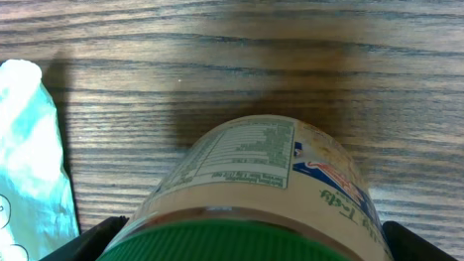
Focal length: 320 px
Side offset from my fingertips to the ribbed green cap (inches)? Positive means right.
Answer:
-0.2
